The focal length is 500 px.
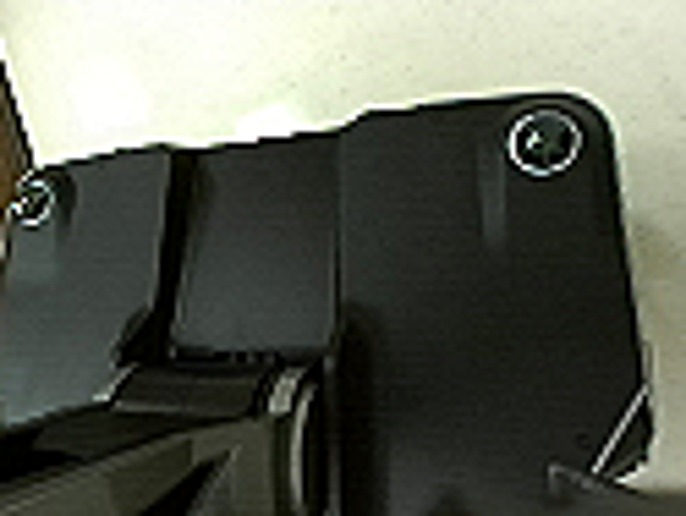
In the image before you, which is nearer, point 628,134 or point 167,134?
point 628,134

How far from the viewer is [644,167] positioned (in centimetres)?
60.9

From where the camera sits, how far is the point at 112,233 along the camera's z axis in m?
0.529

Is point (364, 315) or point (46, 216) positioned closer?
point (364, 315)

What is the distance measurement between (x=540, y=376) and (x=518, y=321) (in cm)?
4.4

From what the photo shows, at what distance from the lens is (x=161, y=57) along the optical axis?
2.897ft

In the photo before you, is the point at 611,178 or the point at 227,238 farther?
the point at 227,238

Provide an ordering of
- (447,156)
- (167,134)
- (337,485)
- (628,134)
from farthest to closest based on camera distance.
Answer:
(167,134) > (628,134) > (447,156) > (337,485)

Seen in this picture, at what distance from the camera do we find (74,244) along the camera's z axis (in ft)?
1.764

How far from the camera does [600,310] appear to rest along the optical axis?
1.272 feet

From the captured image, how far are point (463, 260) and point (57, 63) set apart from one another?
0.938m

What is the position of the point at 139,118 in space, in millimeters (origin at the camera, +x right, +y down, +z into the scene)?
(-368, -254, 881)

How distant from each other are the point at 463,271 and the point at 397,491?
18.0 centimetres

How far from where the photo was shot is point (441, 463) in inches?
14.98

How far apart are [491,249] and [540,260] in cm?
3.8

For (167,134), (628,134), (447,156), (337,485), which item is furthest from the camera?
(167,134)

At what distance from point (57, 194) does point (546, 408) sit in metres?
0.539

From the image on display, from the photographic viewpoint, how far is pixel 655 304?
59.3cm

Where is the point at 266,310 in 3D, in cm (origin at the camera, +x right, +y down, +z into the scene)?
(-7.6, 5.2, 48.6)

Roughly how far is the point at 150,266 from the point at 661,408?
0.593 meters

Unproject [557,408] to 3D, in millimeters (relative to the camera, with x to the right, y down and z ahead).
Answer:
(159, 113, 379)

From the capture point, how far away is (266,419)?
31.8cm

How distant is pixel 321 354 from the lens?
44.6cm
